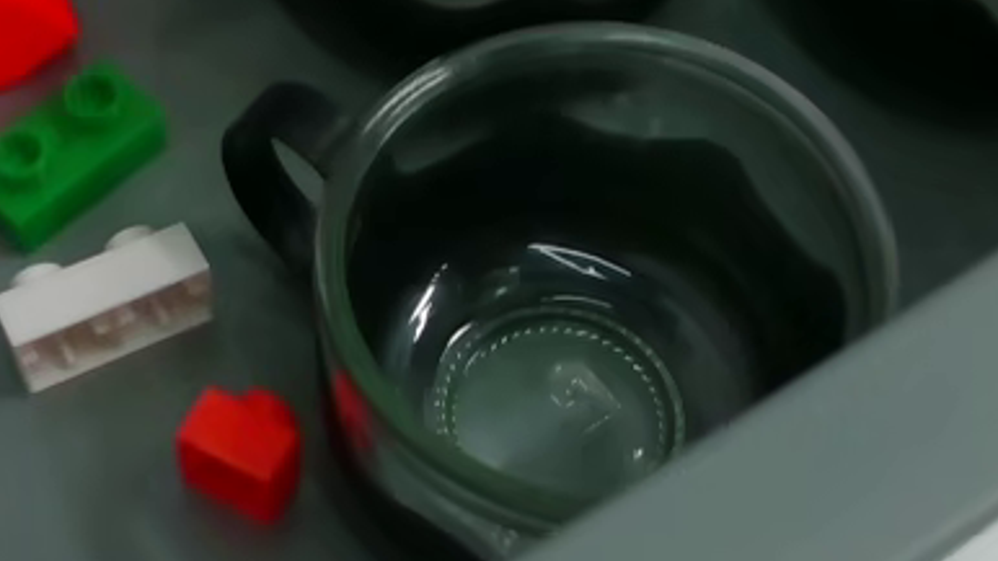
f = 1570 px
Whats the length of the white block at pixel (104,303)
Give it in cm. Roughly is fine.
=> 3 centimeters
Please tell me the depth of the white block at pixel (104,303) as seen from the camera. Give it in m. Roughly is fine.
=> 0.24 meters
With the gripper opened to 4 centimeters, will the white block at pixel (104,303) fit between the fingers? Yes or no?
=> Yes
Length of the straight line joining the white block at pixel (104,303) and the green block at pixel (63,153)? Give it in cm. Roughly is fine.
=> 3 centimeters
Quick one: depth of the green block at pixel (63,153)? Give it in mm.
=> 254 millimeters
